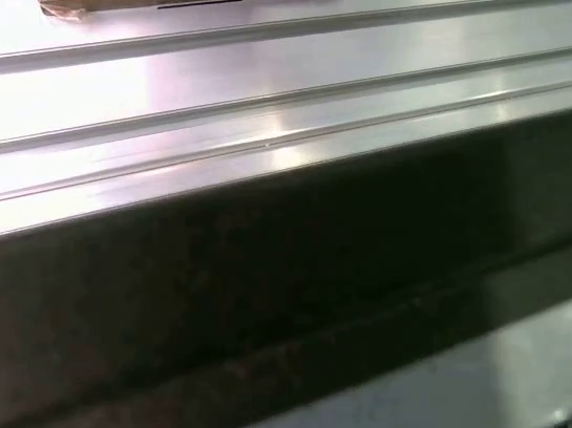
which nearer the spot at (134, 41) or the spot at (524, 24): the spot at (134, 41)
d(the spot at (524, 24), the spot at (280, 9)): 16 centimeters
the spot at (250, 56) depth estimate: 22 centimeters
